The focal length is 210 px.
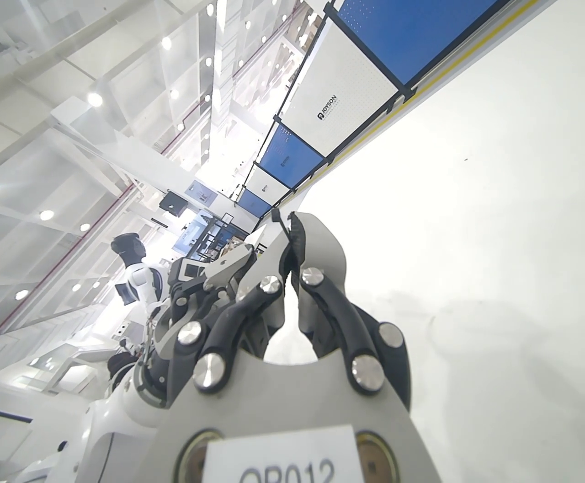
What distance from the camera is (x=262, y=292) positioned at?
83 mm

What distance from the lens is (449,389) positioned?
0.441ft

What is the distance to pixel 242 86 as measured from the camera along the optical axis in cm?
482.4

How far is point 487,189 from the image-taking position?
188 mm

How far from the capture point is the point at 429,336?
161 mm

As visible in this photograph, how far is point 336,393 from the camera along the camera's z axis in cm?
5.6

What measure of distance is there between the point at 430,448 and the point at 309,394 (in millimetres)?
138

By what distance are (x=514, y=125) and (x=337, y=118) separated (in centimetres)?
210.7

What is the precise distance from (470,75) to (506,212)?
0.28 m

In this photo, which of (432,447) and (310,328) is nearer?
(310,328)

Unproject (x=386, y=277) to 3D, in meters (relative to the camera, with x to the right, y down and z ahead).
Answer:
(0.091, 0.058, 0.231)

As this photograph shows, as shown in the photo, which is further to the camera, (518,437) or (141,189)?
(141,189)

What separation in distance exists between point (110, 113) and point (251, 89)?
292.1cm

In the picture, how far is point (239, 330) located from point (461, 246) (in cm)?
19.4

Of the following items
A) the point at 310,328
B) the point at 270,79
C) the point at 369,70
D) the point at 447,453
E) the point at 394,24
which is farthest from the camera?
the point at 270,79

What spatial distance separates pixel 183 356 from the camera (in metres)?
0.07

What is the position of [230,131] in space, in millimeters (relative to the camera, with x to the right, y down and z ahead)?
(-1913, -2391, 5082)

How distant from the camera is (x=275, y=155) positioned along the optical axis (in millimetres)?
2829

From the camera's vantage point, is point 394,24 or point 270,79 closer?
point 394,24

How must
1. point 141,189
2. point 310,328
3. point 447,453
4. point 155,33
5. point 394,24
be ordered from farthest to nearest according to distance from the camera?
point 141,189 > point 155,33 > point 394,24 > point 447,453 > point 310,328

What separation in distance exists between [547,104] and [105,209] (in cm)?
586.2

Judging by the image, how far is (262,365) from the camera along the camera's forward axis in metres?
0.06

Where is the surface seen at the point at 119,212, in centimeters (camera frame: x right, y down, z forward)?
(-378.7, -28.4, 411.4)
